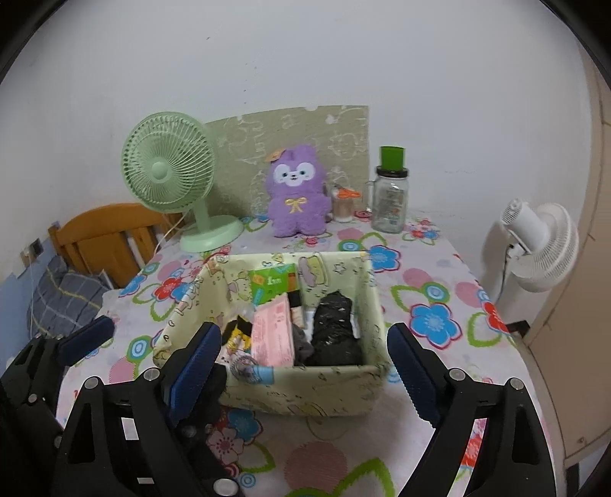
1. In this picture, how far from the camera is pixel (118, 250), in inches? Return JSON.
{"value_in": 28.2}
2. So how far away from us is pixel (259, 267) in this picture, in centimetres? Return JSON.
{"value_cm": 28.1}
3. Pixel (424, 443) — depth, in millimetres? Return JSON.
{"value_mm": 155}
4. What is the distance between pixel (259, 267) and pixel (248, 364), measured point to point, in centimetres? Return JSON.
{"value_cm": 14.5}
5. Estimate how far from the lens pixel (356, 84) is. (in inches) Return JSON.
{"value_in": 17.3}
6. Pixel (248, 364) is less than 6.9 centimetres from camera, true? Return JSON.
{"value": false}
